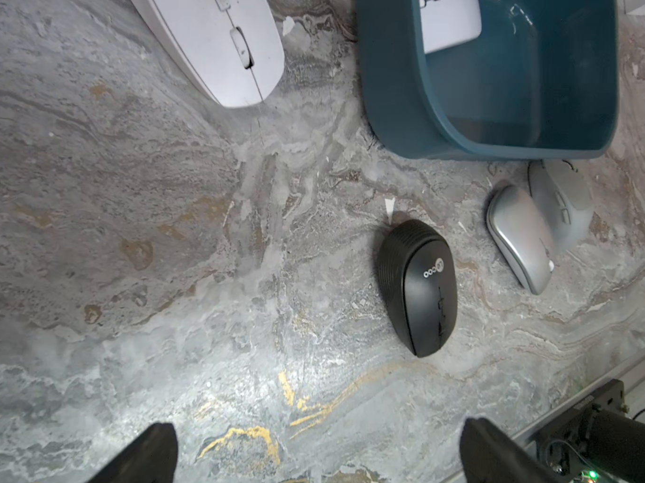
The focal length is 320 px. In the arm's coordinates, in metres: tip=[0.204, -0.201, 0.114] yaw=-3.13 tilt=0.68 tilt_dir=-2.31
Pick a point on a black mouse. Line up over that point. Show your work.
Black mouse: at (416, 275)
Spot straight below the gripper: (235, 345)
Error right in the picture ~ 0.113 m
Error up in the picture ~ 0.035 m
Picture right, in the arm's axes = (cos(yaw), sin(yaw)) = (cos(-3.13), sin(-3.13)) = (-1.000, -0.012)
Picture up, in the arm's axes = (-sin(yaw), cos(yaw)) = (0.012, -1.000)
Move = error right * picture right + error up * picture up = 0.113 * (-1.000, -0.012) + 0.035 * (0.012, -1.000) = (-0.113, -0.036) m
New position = tip + move = (0.204, -0.201) + (-0.113, -0.036) = (0.091, -0.237) m
Distance to move = sqrt((-0.113)**2 + (-0.036)**2) = 0.119 m
Lined up before the move (within 0.02 m)? 0.119 >= 0.02, so no
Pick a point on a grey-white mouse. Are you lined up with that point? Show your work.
Grey-white mouse: at (561, 194)
Spot straight below the gripper: (235, 345)
Error right in the picture ~ 0.298 m
Error up in the picture ~ 0.100 m
Picture right, in the arm's axes = (cos(yaw), sin(yaw)) = (cos(-3.13), sin(-3.13)) = (-1.000, -0.012)
Picture up, in the arm's axes = (-sin(yaw), cos(yaw)) = (0.012, -1.000)
Move = error right * picture right + error up * picture up = 0.298 * (-1.000, -0.012) + 0.100 * (0.012, -1.000) = (-0.297, -0.104) m
New position = tip + move = (0.204, -0.201) + (-0.297, -0.104) = (-0.093, -0.305) m
Distance to move = sqrt((-0.297)**2 + (-0.104)**2) = 0.315 m
Lined up (within 0.02 m)? 0.315 >= 0.02, so no
